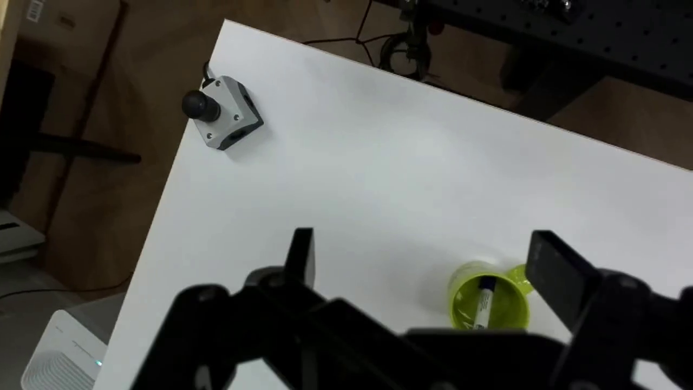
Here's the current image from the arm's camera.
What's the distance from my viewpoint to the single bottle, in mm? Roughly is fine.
I'd need a view that shows the single bottle, and this one doesn't.

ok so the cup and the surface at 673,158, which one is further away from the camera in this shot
The surface at 673,158

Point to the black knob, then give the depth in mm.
198,105, 528 mm

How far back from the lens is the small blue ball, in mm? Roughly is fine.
This photo doesn't show any small blue ball.

